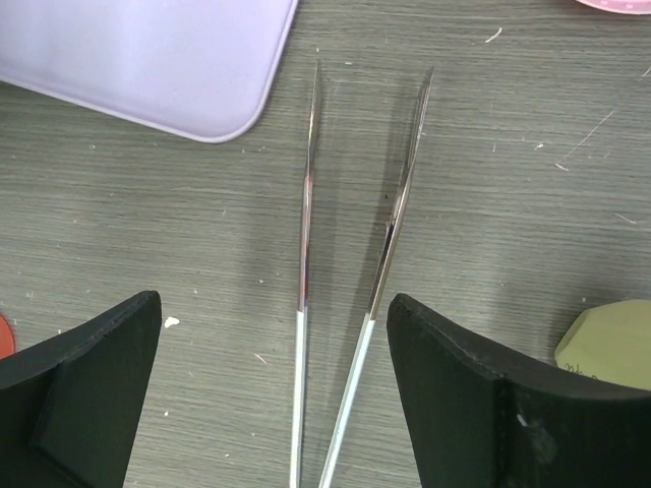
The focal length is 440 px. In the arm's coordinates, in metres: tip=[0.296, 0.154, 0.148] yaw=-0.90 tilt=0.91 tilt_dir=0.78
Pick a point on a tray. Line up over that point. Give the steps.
Tray: at (166, 63)
Where the gripper would land: (304, 282)
Gap right in the image: about -0.090 m
Gap up in the image: about 0.144 m
Image right, in the arm's axes = (cos(yaw), sin(yaw)) = (cos(-0.90), sin(-0.90)) = (0.622, -0.783)
Image up, in the arm's axes = (-sin(yaw), cos(yaw)) = (0.783, 0.622)
Move = gap right * image right + gap up * image up = -0.090 * (0.622, -0.783) + 0.144 * (0.783, 0.622) = (0.057, 0.160) m
New position = tip + move = (0.296, 0.154) + (0.057, 0.160) = (0.353, 0.314) m
Length of the move = sqrt(0.057^2 + 0.160^2) = 0.170 m
Lined up to begin with (within 0.02 m)? 0.170 >= 0.02, so no
